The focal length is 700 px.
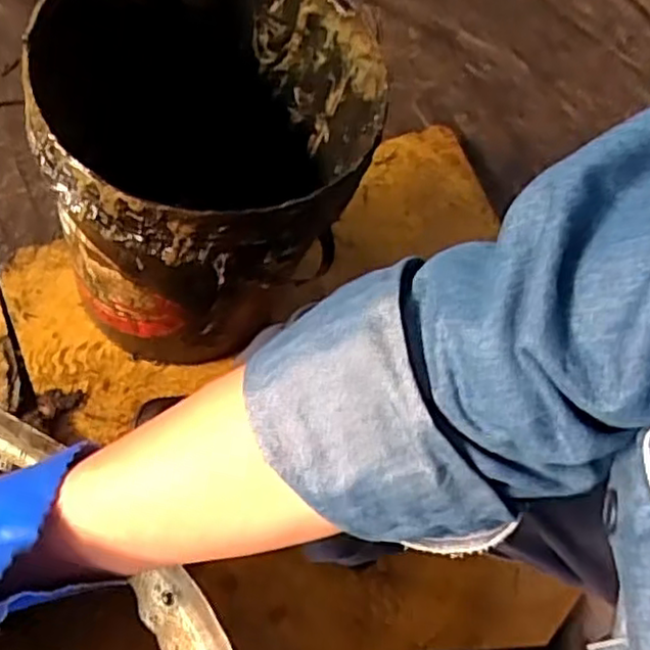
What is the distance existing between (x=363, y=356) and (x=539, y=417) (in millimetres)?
63

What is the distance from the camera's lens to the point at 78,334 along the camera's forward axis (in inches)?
30.29

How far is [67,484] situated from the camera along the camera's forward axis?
30.0 cm

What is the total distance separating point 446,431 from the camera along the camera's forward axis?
0.857 ft

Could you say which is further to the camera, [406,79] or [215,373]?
[406,79]

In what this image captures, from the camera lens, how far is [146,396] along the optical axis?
2.530 ft

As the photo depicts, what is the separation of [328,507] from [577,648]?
1.232 feet

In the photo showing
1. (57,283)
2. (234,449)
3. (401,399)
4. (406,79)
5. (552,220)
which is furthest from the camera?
(406,79)

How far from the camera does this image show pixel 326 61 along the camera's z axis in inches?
25.40

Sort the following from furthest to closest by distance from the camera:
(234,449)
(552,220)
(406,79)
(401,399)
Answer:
(406,79)
(234,449)
(401,399)
(552,220)

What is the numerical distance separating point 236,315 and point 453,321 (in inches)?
17.92

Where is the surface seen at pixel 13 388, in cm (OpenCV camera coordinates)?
(-34.2, 7.1, 72.8)

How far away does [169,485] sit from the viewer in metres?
0.298

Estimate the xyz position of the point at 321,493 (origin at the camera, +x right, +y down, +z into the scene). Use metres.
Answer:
(-0.002, 0.066, 0.278)

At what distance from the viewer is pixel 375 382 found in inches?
10.51

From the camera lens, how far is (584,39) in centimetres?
113.7

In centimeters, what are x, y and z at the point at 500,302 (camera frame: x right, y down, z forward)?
(5.6, -0.7, 24.7)

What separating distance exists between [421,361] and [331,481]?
58 mm

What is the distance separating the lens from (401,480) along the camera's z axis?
27.1 cm

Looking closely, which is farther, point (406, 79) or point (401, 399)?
point (406, 79)

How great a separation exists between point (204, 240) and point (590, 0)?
91.6 cm

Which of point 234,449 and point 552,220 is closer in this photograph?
point 552,220

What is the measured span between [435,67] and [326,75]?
0.390 metres
